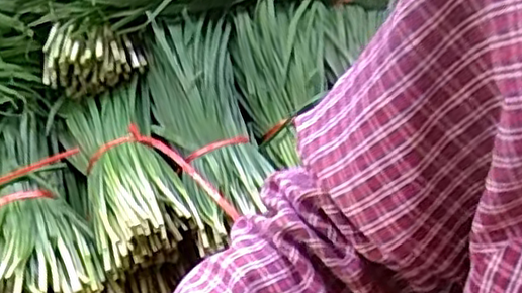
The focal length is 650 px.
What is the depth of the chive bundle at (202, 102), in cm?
71.1
